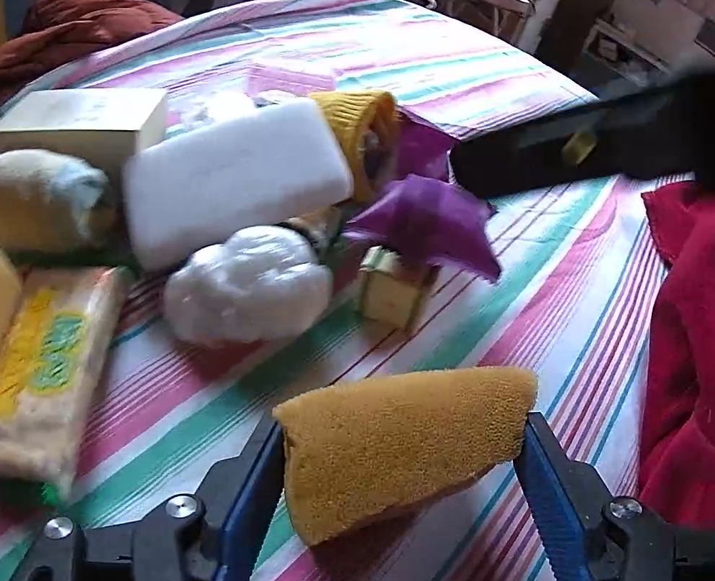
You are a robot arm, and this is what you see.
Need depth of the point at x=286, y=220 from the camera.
Roughly 184 mm.

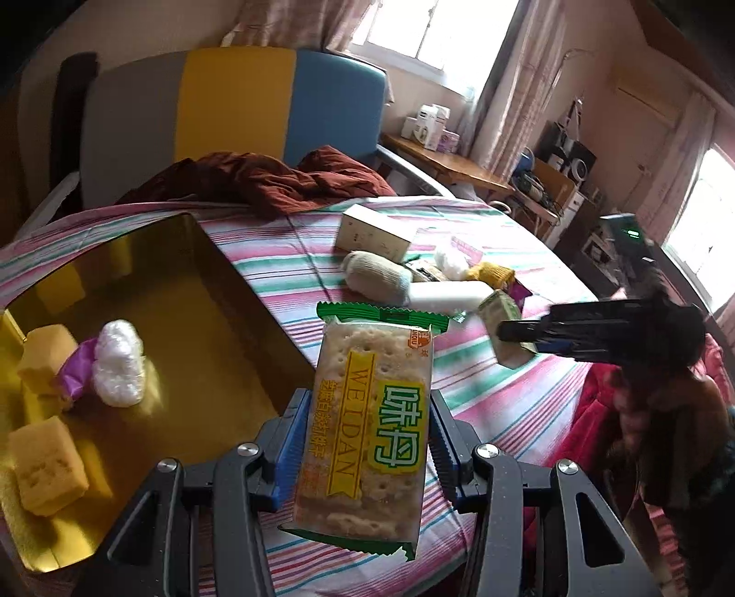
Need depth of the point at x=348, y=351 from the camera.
Roughly 114 mm.

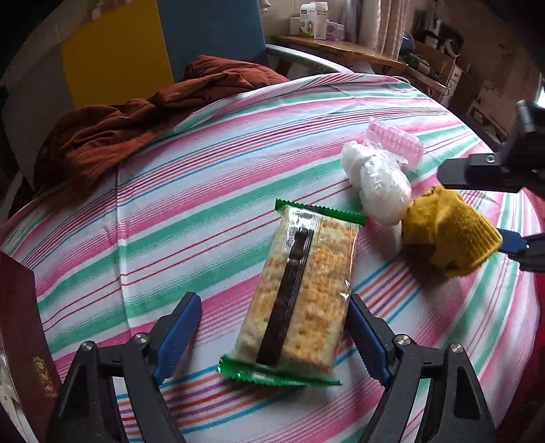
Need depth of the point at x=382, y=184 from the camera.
Roughly 122 mm.

